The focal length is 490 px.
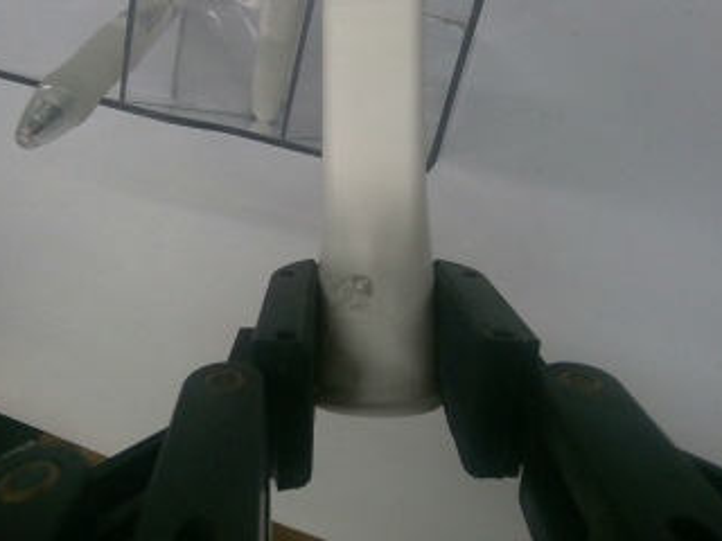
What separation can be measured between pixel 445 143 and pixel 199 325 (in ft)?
0.495

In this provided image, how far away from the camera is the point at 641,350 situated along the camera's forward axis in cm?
21.9

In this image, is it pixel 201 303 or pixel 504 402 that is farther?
pixel 201 303

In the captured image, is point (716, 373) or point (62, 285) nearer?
point (716, 373)

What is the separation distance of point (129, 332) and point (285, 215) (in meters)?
0.113

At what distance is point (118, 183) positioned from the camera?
0.782 ft

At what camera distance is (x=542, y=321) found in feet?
0.730

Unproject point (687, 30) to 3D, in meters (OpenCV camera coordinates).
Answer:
(0.119, -0.088, 0.189)

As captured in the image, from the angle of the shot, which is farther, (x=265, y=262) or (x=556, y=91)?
(x=265, y=262)

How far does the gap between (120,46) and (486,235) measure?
156 mm

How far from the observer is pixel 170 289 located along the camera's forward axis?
248 mm

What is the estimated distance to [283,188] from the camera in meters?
0.226

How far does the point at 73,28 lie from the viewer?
0.222 metres

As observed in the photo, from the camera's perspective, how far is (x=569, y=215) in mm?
210

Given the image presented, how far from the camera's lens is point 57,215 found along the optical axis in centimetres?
24.8

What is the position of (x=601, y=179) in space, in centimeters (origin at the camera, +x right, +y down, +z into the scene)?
(9.6, -3.7, 20.5)

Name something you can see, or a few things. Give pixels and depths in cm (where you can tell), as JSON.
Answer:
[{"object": "clear plastic container", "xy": [450, 102]}, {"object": "frosted pen", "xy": [86, 77], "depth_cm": 11.3}]

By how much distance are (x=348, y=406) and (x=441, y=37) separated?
16.6cm
